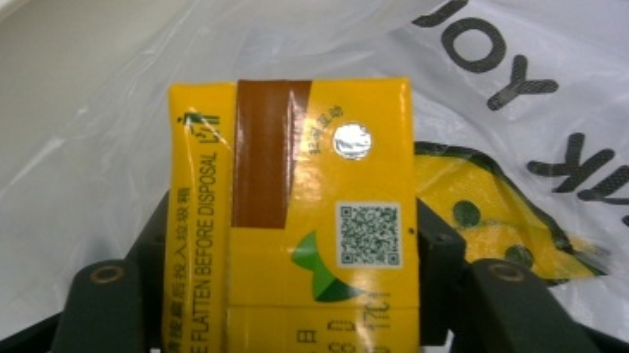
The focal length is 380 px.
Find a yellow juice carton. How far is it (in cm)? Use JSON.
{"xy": [290, 314], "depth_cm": 6.9}
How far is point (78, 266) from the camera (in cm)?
16.3
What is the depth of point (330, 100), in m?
0.07
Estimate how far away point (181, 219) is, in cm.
7.4
